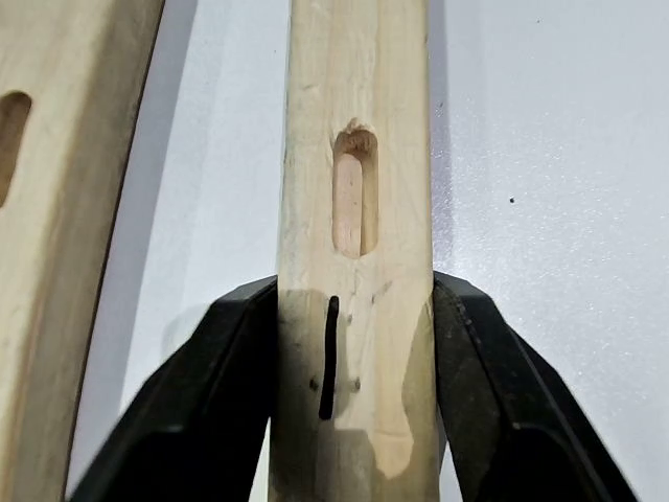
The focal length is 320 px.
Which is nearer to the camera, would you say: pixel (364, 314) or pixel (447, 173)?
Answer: It looks like pixel (364, 314) is nearer.
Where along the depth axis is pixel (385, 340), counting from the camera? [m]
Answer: It's about 0.078 meters away.
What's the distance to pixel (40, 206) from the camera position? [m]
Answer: Around 0.093 meters.
